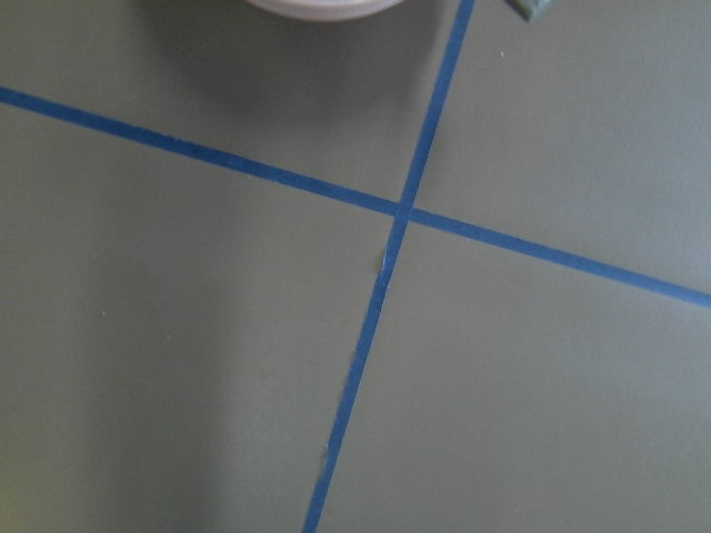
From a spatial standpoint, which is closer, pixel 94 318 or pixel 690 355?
pixel 94 318

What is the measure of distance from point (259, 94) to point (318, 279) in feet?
0.428

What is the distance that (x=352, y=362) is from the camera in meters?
0.368

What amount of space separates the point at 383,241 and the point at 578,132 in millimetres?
160

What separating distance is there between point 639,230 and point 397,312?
7.51 inches

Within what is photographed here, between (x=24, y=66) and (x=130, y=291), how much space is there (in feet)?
0.518

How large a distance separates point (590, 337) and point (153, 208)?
32.6 cm

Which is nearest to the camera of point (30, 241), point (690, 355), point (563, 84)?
point (30, 241)

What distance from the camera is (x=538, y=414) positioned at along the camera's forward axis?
38.7cm

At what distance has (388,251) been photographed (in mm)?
362

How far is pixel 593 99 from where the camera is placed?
0.367m

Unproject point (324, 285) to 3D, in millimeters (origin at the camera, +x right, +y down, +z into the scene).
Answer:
(-22, 15, 360)

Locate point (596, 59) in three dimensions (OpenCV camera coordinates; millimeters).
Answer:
(170, -146, 364)

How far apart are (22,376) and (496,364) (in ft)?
1.081

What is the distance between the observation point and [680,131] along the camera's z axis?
14.81 inches

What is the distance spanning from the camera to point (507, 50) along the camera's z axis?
0.357 metres

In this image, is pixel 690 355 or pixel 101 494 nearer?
pixel 101 494

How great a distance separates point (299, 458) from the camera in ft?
1.216

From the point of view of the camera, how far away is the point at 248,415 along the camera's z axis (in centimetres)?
36.4

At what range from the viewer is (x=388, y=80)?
0.351 meters

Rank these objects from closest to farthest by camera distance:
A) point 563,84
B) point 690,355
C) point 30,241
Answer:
point 30,241, point 563,84, point 690,355

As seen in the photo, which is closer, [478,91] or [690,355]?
[478,91]

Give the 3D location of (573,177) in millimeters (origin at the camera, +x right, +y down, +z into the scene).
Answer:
(157, -63, 371)
